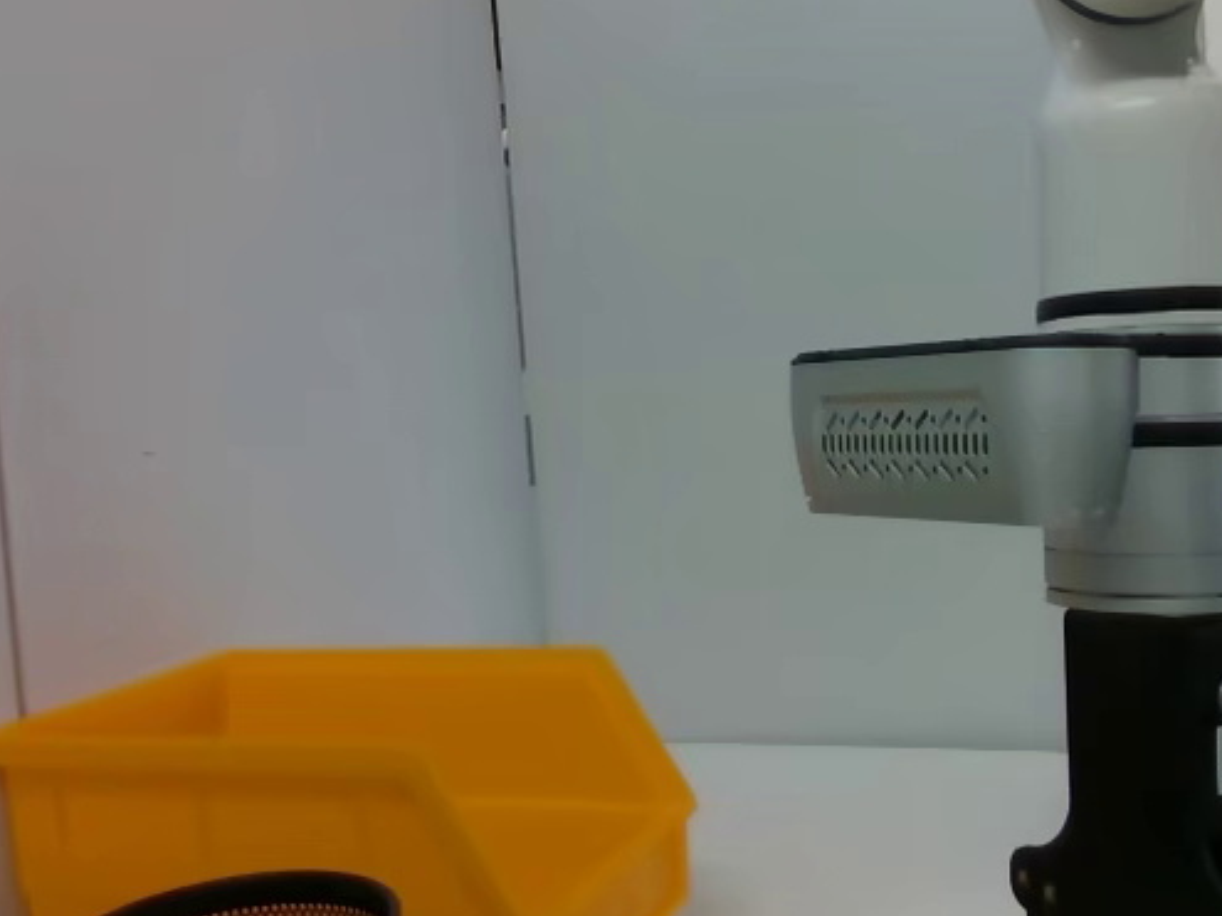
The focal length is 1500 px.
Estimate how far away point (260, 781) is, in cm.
48.0
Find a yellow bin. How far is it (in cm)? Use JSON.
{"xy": [499, 783], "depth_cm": 59.3}
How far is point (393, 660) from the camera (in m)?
0.610
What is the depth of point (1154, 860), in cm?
40.6
